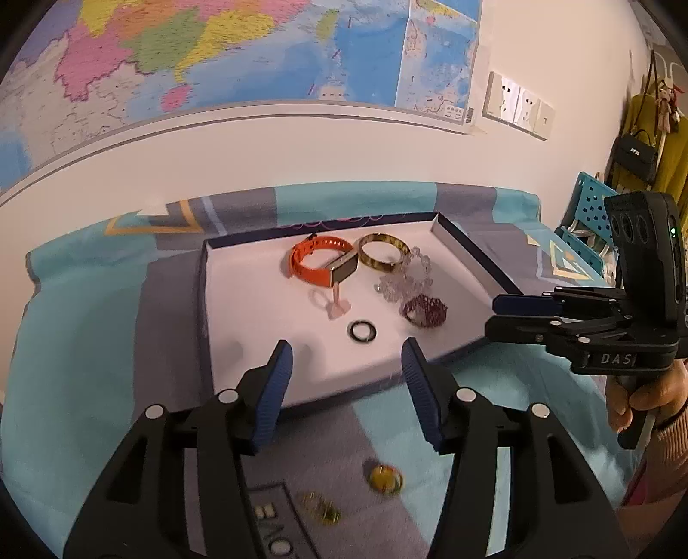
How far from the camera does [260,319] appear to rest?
0.216 meters

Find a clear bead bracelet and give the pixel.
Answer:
(404, 282)

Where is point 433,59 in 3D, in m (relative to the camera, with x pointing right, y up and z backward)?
(0.122, 0.306, -0.261)

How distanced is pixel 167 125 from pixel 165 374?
26.3 cm

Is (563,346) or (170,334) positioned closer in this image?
(563,346)

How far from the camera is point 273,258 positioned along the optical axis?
10.81 inches

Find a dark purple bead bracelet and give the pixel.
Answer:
(424, 311)

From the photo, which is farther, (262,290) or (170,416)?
(262,290)

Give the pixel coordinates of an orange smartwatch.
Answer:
(320, 265)

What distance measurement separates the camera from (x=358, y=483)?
0.425ft

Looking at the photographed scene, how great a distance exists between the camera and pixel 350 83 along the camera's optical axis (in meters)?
0.262

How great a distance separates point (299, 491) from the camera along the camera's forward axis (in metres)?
0.121

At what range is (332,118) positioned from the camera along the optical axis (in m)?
0.289

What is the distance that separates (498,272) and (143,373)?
0.363m

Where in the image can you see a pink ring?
[338,309]

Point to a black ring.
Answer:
[362,332]

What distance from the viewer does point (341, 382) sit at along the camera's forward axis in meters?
0.183

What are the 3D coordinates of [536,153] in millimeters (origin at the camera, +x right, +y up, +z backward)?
(443, 289, -445)

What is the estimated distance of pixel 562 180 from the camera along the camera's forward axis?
0.549 metres

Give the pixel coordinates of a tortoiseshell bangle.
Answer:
(384, 253)

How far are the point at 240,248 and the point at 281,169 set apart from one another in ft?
0.398

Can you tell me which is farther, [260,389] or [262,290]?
[262,290]

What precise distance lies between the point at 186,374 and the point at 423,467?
0.604ft
